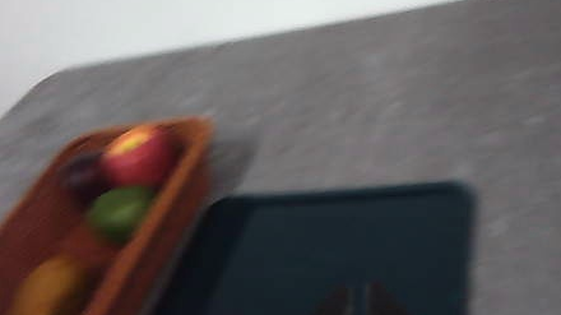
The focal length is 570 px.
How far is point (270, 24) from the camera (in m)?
0.862
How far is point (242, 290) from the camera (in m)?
0.486
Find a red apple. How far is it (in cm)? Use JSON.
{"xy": [139, 158], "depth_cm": 56.3}
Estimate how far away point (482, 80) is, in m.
0.614
